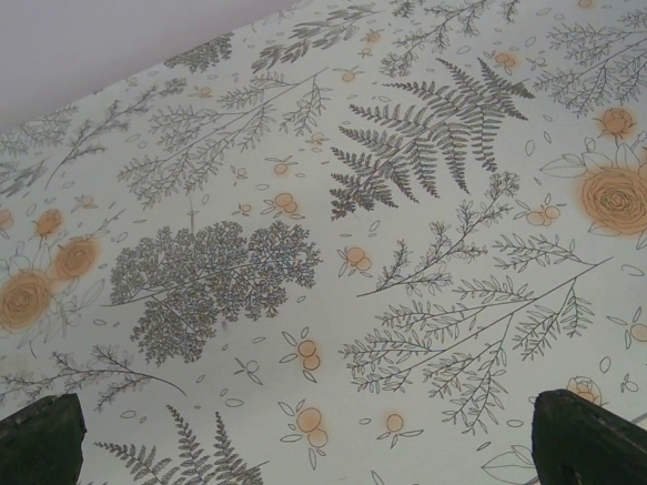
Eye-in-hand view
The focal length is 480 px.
Pixel <190, 195> is how far from pixel <178, 60>? (Unit: inches)
5.1
Estimate how far from the lens pixel <570, 180> is. (Unit: inches)
11.4
Is pixel <521, 226> less than 21 inches out from the lens? Return a boolean.
true
From where this photo was taken, how far away is pixel <588, 334>? (Unit: inches)
9.8
Depth estimate for pixel <491, 80>, please. (Unit: inches)
13.0
How far do you reckon pixel <588, 334> is from pixel <521, 226>? (Unit: inches)
2.6
